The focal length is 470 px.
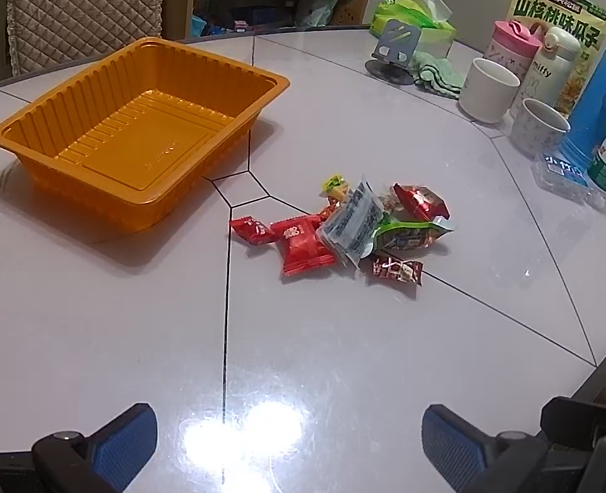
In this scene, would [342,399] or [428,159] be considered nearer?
[342,399]

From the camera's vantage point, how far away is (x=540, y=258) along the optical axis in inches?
20.37

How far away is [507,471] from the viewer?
0.244 feet

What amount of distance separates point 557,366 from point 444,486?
18.9 cm

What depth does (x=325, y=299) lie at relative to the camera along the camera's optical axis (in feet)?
1.350

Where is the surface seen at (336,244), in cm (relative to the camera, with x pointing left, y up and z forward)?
(-3.0, 0.2, 41.8)

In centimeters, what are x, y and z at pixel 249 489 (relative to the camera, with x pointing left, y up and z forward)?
(3.6, -16.4, 28.8)

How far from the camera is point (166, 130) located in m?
0.530

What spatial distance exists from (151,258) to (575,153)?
690 mm

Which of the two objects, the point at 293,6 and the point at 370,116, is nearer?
the point at 370,116

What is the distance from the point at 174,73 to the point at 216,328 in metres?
0.367

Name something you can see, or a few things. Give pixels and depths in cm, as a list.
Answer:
- snack box [588, 16]: 68.9 cm
- empty orange tray [141, 130]: 52.3 cm

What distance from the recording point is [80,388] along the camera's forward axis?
310 mm

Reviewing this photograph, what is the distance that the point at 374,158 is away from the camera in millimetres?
574

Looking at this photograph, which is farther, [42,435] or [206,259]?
[206,259]

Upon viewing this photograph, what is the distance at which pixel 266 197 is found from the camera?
487 millimetres

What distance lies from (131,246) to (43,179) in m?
0.119

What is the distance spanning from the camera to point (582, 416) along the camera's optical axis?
0.159 meters
